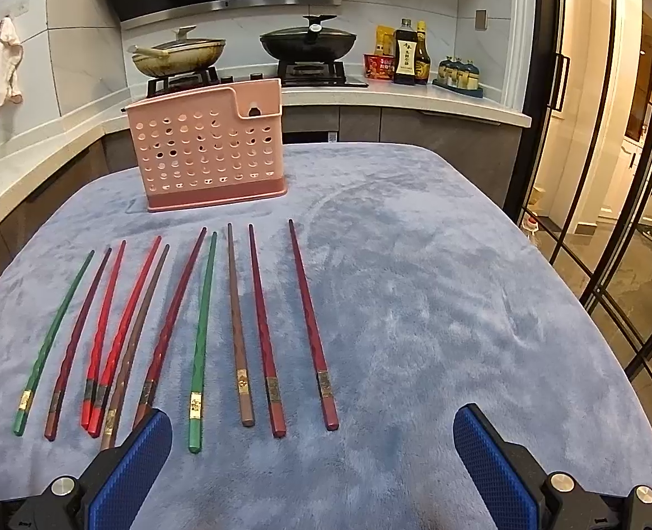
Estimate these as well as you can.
| estimated depth of the dark red chopstick at pixel (310, 326) | 247mm. |
| depth of the spot at (423, 498) | 146mm. |
| distance between the holder at pixel (209, 155) and the dark red chopstick at pixel (310, 326) | 256mm. |
| the holder at pixel (209, 155) distance from lens | 383mm. |
